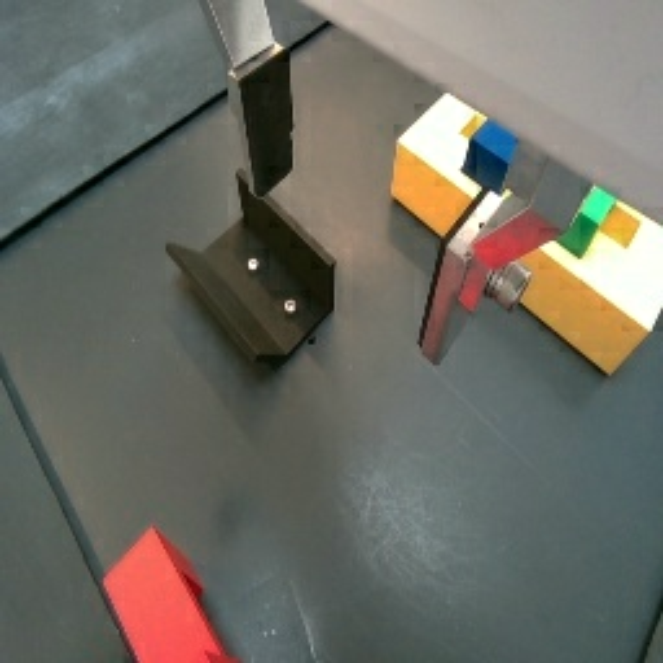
**Distance of the dark fixture from camera < 40 in? Write 1 for yes and 0 for no. (Use "None" if it's out of view.)**
1

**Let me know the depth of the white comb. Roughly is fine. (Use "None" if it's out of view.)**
None

